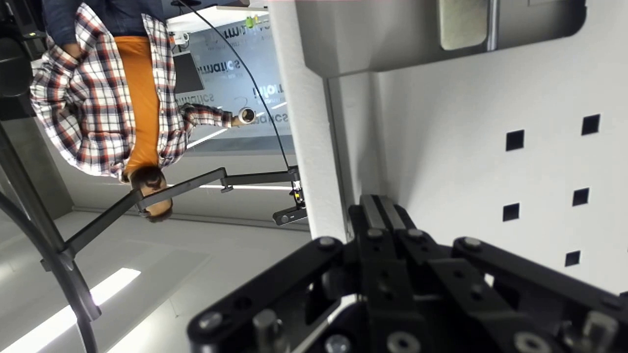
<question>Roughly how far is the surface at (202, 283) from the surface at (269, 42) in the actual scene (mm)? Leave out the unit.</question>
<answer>2316</answer>
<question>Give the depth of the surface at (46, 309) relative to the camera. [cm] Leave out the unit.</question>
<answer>262.7</answer>
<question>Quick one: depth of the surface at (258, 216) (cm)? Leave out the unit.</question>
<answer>405.1</answer>
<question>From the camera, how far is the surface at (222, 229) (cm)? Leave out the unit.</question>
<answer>393.3</answer>
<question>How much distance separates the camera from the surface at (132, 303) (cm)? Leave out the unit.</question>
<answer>237.8</answer>
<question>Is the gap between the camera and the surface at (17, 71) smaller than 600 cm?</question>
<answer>yep</answer>
